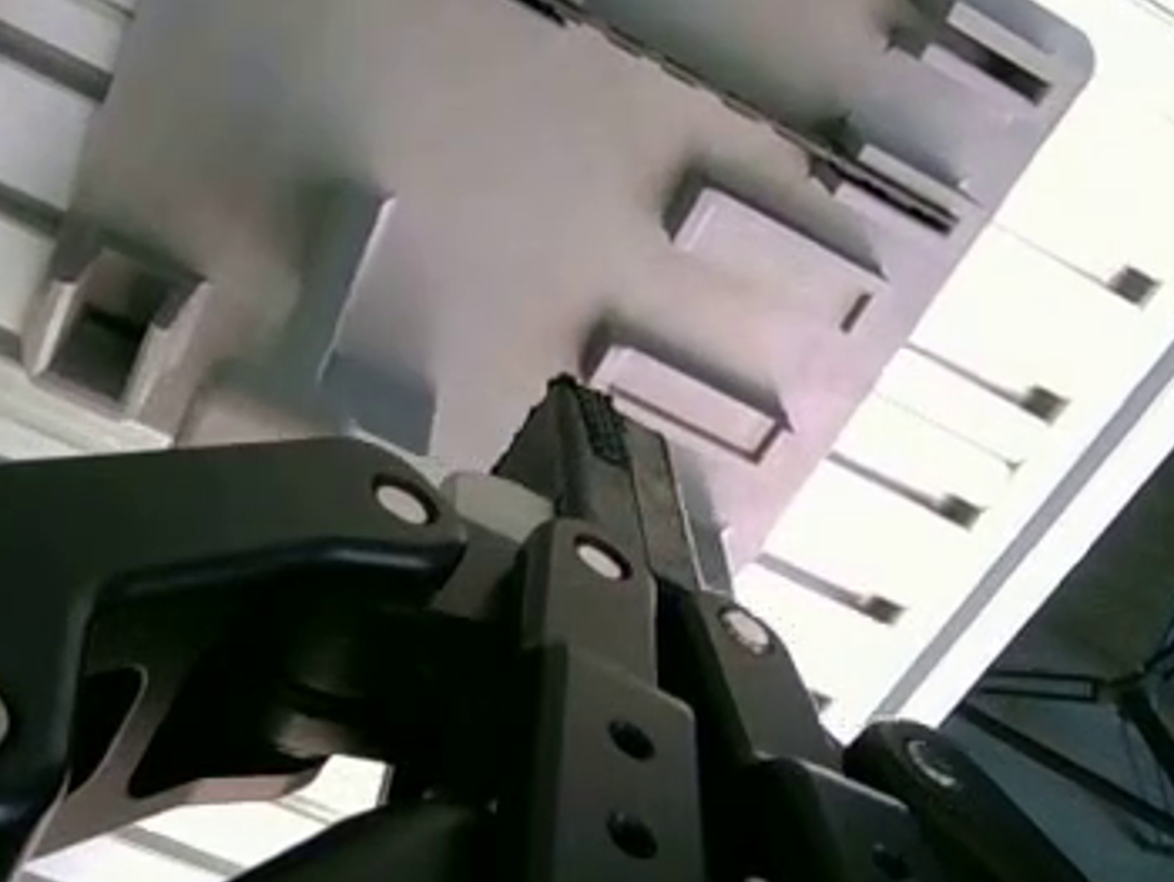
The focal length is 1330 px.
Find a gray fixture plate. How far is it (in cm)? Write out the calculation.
Pixel: (313, 62)
Opposite edges: (140, 7), (938, 286)
Apparent span = sqrt((938 - 140)**2 + (286 - 7)**2) = 845 px
Physical span ~ 21.7 cm
Depth = focal length * physical span / apparent span = 1330 * 21.7 / 845 = 34.2 cm
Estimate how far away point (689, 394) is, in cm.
36.4
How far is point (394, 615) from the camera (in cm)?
11.5
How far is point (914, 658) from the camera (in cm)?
42.8
